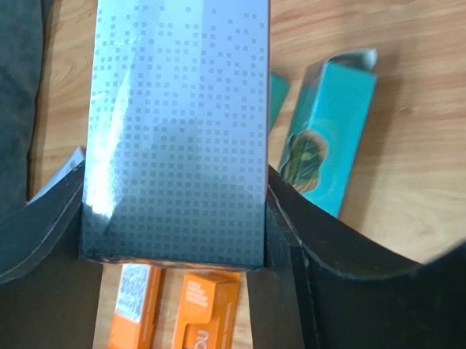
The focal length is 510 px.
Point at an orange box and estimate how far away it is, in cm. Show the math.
Pixel: (204, 324)
Opposite edges: (175, 328), (232, 337)
Size in the image = √((232 - 175)² + (337 - 328)²) = 58 px
Real size ≈ 5.1 cm
Distance from the camera = focal length × real size / size in the image = 510 × 5.1 / 58 = 44.8 cm
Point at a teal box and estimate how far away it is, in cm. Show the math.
Pixel: (338, 87)
Opposite edges: (294, 115), (361, 135)
Size in the image = √((361 - 294)² + (135 - 115)²) = 70 px
Real size ≈ 5.3 cm
Distance from the camera = focal length × real size / size in the image = 510 × 5.3 / 70 = 38.6 cm
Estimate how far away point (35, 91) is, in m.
0.743
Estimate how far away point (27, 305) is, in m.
0.072
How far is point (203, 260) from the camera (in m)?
0.100
